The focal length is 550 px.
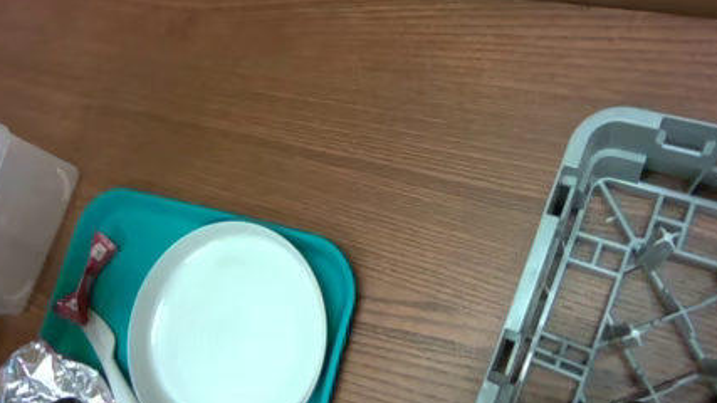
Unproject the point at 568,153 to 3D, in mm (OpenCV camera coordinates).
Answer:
(116, -26, 305)

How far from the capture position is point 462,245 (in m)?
0.41

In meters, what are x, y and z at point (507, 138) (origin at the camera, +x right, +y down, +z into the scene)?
(0.114, -0.048, 0.421)

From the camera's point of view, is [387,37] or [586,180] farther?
[387,37]

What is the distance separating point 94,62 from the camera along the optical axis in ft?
1.97

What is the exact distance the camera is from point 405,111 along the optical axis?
1.499 ft

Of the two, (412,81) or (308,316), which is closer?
(308,316)

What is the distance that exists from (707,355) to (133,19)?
1.998 ft

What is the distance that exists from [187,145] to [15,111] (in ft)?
0.85

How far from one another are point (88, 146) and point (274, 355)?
31.6cm

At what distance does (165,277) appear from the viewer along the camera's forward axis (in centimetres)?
47.4

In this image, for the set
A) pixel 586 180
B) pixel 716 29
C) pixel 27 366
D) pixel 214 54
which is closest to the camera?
pixel 586 180

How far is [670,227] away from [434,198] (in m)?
0.16

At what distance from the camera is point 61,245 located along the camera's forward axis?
21.55 inches

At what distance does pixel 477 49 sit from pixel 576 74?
0.08 meters

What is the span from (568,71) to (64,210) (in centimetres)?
49.6

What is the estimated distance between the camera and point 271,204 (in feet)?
1.56

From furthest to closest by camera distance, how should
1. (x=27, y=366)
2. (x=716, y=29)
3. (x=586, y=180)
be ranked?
(x=27, y=366)
(x=716, y=29)
(x=586, y=180)

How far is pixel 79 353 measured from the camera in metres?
0.50

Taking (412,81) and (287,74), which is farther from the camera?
(287,74)

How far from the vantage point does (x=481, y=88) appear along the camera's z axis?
440 millimetres

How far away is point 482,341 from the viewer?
0.39m

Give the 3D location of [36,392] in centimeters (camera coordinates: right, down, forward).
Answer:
(-26.8, 15.8, 43.6)
